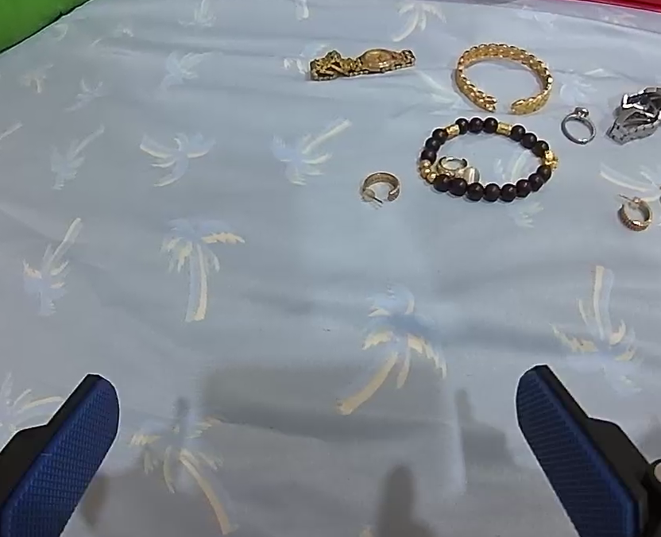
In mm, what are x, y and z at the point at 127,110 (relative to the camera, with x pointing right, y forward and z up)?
(-139, 301, 107)

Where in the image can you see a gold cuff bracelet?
(504, 79)

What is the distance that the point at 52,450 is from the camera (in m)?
0.077

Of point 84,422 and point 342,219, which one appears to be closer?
point 84,422

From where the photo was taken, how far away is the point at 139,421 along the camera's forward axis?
18.2cm

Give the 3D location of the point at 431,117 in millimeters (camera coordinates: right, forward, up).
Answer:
(56, 257, 82)

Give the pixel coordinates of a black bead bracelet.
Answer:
[488, 170]

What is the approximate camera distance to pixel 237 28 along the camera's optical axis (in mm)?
335

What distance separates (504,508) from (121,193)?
0.800ft

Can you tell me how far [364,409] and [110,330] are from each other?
119 mm

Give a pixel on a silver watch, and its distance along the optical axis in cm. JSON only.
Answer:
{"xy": [647, 114], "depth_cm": 23.2}

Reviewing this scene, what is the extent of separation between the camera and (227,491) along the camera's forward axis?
164mm

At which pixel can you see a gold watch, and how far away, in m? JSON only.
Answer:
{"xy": [361, 63], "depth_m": 0.289}

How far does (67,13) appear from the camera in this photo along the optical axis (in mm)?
438

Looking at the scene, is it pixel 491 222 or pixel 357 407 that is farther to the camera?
pixel 491 222

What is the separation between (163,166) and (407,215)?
5.57 inches

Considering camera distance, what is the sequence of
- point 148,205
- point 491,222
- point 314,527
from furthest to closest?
point 148,205
point 491,222
point 314,527

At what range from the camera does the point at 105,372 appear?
0.196 metres

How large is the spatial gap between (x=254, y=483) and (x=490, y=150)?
19.2 cm

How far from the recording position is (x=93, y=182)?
0.871ft

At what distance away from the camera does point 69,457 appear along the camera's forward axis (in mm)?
83
